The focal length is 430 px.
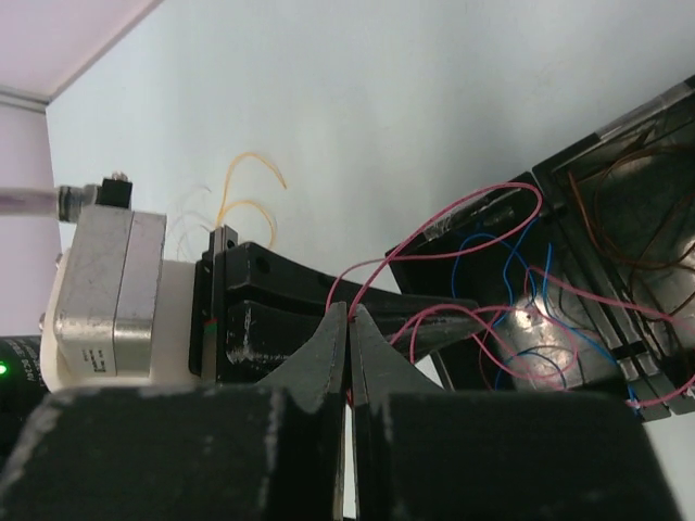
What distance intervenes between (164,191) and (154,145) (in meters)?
0.074

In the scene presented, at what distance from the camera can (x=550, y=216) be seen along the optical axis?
26.3 centimetres

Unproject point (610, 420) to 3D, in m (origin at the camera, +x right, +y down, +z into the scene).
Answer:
(0.020, 0.012, 0.032)

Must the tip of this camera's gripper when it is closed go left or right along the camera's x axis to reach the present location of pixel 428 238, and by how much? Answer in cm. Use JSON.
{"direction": "right", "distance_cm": 5.6}

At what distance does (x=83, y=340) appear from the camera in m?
0.110

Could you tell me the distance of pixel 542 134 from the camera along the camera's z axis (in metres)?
0.334

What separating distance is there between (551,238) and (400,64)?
0.772ft

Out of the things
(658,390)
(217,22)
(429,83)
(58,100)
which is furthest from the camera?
(58,100)

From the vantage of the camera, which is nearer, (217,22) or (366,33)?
(366,33)

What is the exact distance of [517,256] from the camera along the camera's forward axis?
0.345 meters

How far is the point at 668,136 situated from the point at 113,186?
336mm

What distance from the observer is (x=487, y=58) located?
357 millimetres

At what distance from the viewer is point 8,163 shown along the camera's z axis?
2.627 feet

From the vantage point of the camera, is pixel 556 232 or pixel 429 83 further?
pixel 429 83

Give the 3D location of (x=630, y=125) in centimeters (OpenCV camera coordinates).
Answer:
(15.7, -7.8, 23.7)

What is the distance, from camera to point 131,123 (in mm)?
663

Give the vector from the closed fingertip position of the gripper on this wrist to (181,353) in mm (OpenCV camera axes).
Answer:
(-63, 17, 9)

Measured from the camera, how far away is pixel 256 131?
511 millimetres

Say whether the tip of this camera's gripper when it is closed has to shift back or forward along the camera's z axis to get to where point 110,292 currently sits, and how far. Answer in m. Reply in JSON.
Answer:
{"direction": "back", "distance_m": 0.036}

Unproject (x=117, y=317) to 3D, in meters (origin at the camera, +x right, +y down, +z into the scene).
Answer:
(-0.062, 0.014, 0.111)

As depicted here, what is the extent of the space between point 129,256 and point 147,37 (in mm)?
668

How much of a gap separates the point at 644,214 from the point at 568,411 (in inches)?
12.98

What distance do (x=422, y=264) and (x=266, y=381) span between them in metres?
0.282

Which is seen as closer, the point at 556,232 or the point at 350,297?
the point at 350,297

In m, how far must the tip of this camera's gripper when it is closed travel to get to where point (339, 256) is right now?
0.301

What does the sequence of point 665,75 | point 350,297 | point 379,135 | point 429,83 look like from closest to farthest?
point 350,297 → point 665,75 → point 429,83 → point 379,135

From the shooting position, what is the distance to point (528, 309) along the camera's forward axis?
0.342m
